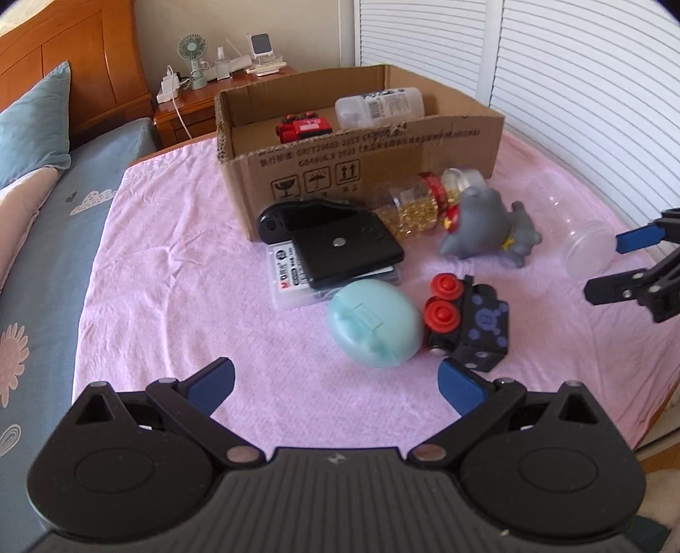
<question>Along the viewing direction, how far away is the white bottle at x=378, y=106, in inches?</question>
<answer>Approximately 11.5 inches.</answer>
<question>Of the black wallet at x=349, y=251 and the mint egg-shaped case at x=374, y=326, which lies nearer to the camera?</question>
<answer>The mint egg-shaped case.</answer>
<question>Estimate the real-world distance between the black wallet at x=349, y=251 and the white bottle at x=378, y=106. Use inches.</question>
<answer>Approximately 7.4 inches.</answer>
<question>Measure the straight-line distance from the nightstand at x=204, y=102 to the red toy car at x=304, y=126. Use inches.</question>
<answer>Approximately 26.6 inches.</answer>
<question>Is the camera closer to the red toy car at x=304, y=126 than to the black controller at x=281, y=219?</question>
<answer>No.</answer>
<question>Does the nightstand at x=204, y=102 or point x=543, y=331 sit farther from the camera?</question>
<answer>The nightstand at x=204, y=102.</answer>
